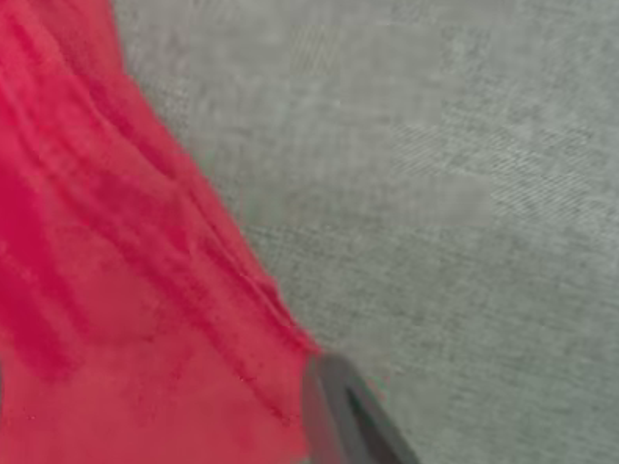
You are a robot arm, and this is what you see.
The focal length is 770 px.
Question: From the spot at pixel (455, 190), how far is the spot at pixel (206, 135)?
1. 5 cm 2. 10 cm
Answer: 1.

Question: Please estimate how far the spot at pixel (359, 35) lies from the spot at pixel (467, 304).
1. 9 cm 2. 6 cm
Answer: 2.

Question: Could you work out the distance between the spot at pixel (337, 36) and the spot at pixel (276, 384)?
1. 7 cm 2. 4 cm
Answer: 1.

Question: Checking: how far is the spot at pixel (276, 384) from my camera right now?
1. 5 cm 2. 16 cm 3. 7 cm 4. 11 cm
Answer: 2.

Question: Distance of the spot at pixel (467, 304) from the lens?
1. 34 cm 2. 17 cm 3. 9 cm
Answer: 2.

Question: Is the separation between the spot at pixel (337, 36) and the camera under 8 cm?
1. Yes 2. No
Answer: 2.

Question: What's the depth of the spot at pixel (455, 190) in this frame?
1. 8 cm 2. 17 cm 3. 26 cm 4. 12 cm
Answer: 2.

